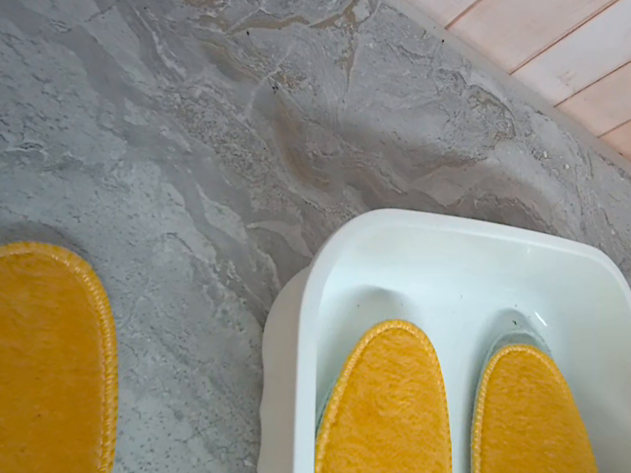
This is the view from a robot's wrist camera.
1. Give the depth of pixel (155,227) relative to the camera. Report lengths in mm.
272 millimeters
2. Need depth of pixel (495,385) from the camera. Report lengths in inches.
12.4 inches
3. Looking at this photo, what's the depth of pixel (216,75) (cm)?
30.1 centimeters
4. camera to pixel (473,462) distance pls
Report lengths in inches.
11.8 inches
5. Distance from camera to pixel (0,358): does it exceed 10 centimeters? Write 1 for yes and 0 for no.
1
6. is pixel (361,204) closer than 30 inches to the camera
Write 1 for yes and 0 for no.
1
